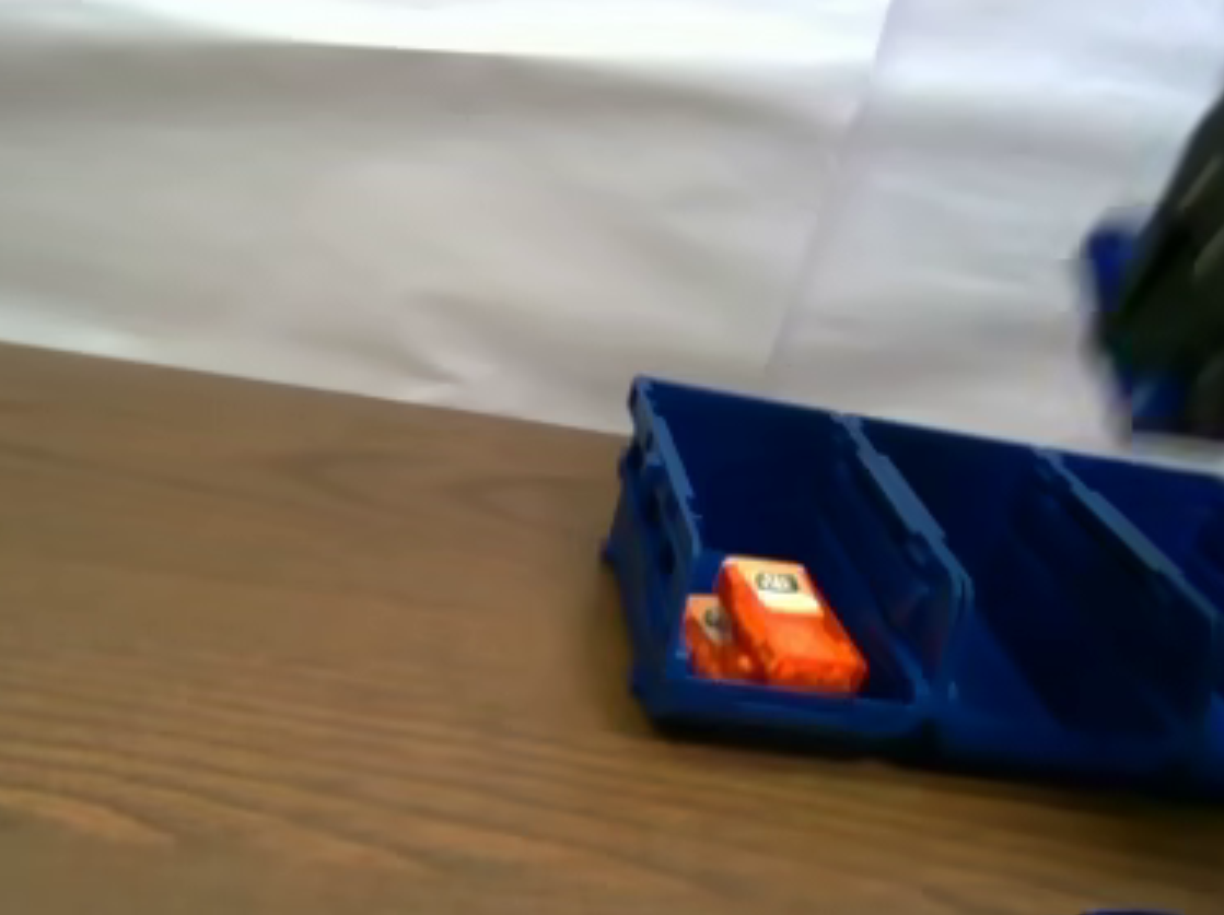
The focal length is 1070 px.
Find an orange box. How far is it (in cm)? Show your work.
Location: (789, 634)
Endpoints: (738, 557), (827, 691)
Span in the image = sqrt((827 - 738)^2 + (691 - 557)^2) = 161 px
Physical span ≈ 6.2 cm
Distance from the camera = focal length * physical span / span in the image = 1070 * 6.2 / 161 = 41.2 cm
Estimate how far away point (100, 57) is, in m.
0.508
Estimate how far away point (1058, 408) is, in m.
0.614
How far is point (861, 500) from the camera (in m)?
0.433
